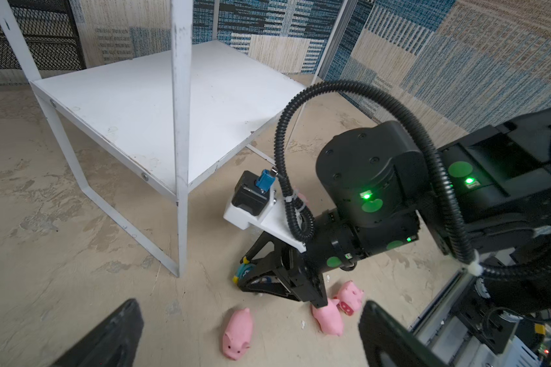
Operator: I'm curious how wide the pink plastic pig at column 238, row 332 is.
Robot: 3 cm
